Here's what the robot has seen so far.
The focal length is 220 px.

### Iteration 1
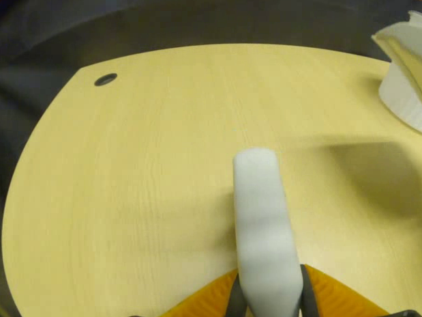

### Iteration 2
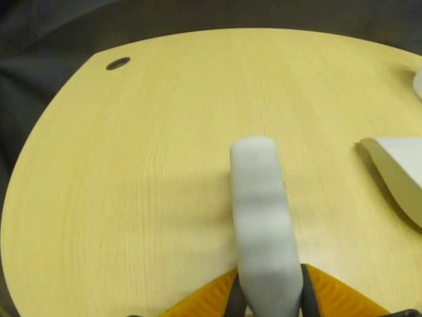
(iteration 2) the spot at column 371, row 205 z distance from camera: 17.3 centimetres
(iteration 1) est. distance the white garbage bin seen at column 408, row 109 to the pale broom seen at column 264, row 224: 46.8 centimetres
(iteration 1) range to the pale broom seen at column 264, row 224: 12.4 centimetres
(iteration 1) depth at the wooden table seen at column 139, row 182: 28.7 centimetres
